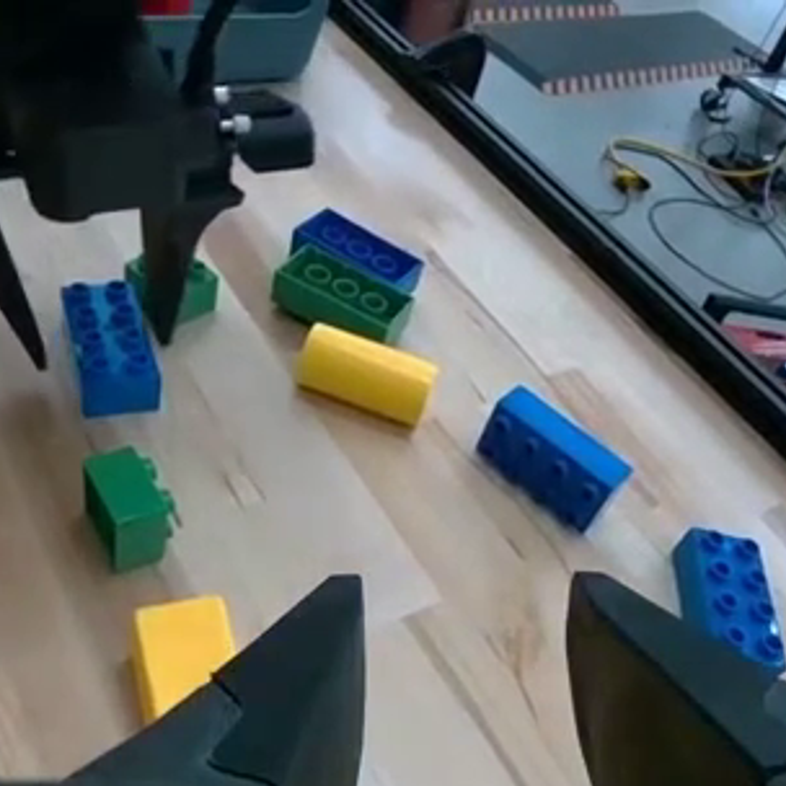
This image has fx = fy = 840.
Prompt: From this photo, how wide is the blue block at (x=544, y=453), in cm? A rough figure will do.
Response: 4 cm

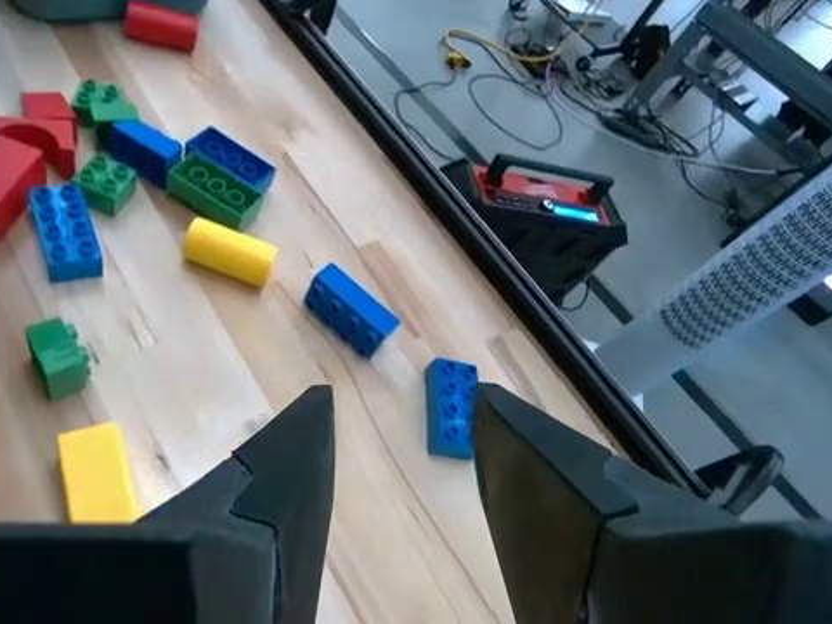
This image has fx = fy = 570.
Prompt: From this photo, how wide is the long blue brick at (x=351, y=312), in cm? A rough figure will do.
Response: 3 cm

